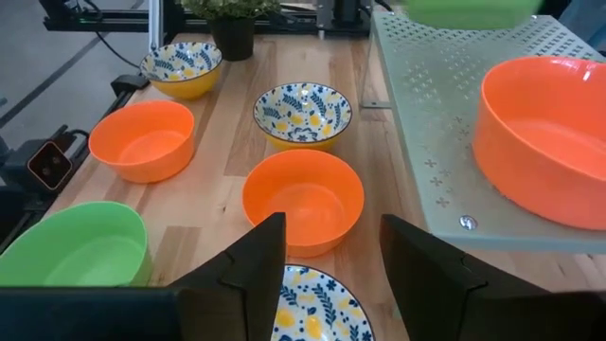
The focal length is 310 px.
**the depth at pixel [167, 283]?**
0.283 m

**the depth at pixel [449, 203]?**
0.181 m

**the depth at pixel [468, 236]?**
0.165 m

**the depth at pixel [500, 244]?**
0.166 m

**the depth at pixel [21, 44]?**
2.628 m

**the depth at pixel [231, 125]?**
0.446 m

